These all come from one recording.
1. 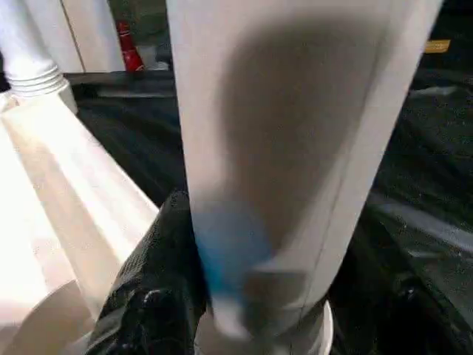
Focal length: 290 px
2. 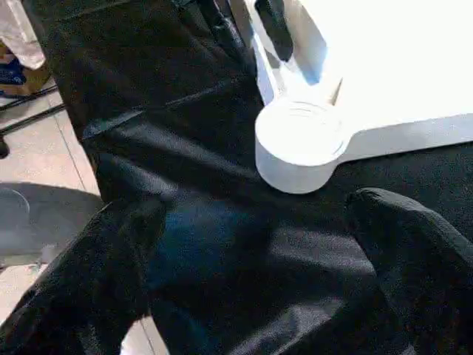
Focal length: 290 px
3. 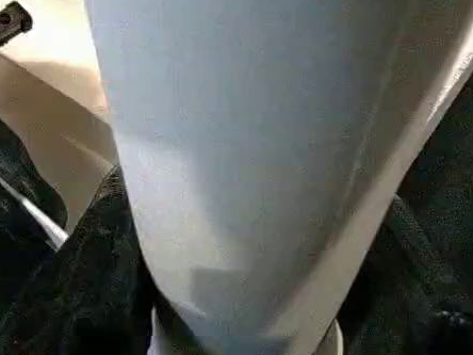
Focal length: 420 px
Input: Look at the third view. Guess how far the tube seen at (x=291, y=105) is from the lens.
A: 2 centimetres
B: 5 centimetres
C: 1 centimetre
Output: B
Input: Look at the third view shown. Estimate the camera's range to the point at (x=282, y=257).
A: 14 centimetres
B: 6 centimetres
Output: B
